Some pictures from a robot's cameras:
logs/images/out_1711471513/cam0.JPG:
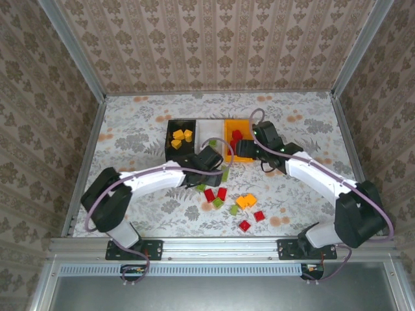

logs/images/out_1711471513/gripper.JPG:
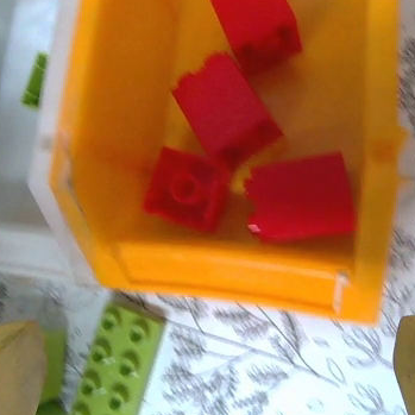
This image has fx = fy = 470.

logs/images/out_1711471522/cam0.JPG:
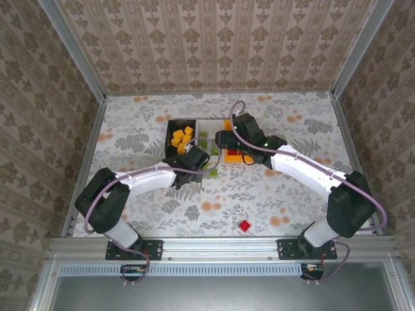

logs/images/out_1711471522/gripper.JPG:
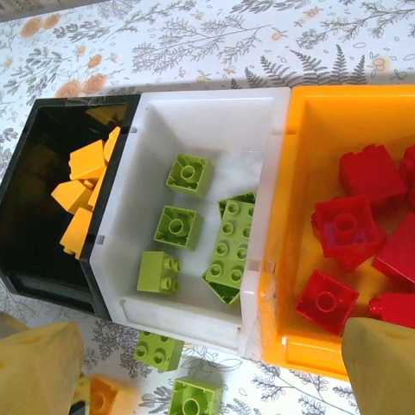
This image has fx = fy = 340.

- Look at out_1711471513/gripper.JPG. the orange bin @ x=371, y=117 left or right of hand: Right
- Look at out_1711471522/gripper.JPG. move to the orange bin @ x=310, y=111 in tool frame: 3 inches right, 1 inch up, 6 inches forward
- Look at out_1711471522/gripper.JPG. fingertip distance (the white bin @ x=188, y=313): 6 inches
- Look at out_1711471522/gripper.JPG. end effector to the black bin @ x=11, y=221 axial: 8 inches
